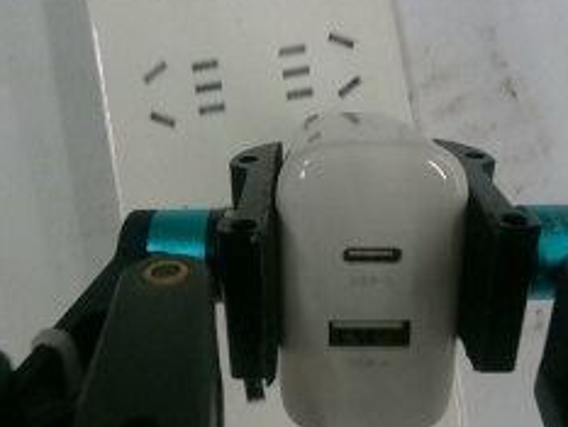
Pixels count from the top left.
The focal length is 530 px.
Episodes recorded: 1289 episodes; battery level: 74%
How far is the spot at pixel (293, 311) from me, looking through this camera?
9.7 cm
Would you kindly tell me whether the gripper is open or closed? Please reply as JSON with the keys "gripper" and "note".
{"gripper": "closed", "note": "The jaws are closed around an object, so they are not touching each other."}
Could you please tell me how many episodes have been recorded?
1289 episodes have been recorded.
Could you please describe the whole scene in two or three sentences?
A black gripper with teal parts is holding a white charger that has a USB-C port and a USB-A port. Behind it is a long white object with dark slots arranged like power sockets, resting on a pale surface with some smudges.
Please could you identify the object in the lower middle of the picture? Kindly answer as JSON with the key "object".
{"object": "white USB charger"}
